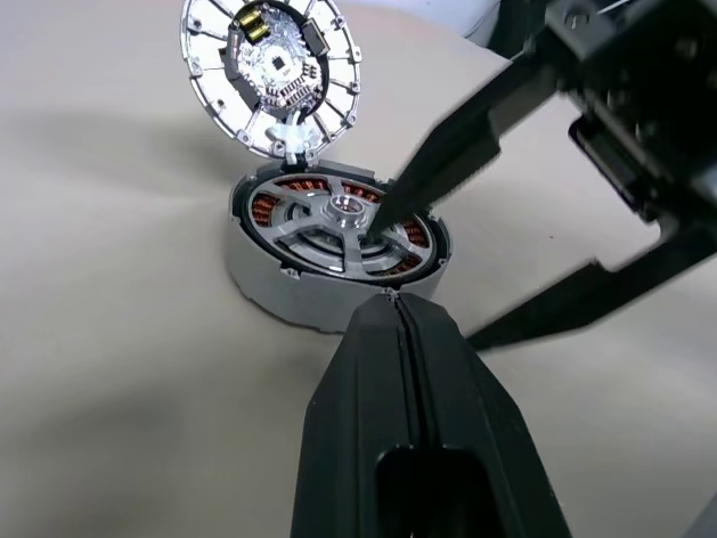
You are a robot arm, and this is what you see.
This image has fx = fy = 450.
**Question:** If I'm looking through this camera, how far away is the point at <293, 91>, in mm?
**Answer:** 207 millimeters

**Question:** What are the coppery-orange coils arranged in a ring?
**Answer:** Copper wire windings

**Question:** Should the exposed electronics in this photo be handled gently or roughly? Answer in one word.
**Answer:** Gently

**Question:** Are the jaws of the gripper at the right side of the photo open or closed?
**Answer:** The jaws of the gripper on the right are open.

